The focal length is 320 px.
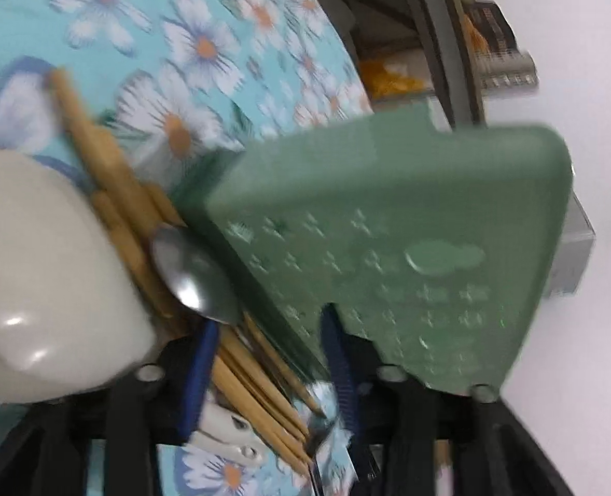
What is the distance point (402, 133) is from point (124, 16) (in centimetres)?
11.7

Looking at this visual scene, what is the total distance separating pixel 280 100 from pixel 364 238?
155mm

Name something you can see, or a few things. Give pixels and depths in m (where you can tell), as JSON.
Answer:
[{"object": "cream bowl", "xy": [21, 283]}, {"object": "holder", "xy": [394, 252], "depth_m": 0.100}]

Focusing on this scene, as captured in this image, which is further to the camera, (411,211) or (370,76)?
(370,76)

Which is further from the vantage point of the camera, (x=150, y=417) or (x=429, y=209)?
(x=429, y=209)

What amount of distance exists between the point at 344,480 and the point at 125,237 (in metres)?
0.349

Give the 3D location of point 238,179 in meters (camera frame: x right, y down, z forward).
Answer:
(-0.025, -0.026, 0.115)

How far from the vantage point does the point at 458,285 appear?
10.3 cm

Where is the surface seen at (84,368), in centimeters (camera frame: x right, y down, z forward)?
(-5.1, 3.0, 5.8)

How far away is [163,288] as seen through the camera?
4.12 inches

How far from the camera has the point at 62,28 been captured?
0.064 metres

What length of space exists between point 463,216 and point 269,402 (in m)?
0.141

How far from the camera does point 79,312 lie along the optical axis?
59 mm

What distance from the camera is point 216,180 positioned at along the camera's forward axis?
0.121 metres

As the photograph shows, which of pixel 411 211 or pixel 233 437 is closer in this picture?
pixel 411 211

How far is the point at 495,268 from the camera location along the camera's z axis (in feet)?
0.302

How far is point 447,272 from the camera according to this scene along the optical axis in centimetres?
10.0

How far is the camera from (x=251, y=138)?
6.92 inches
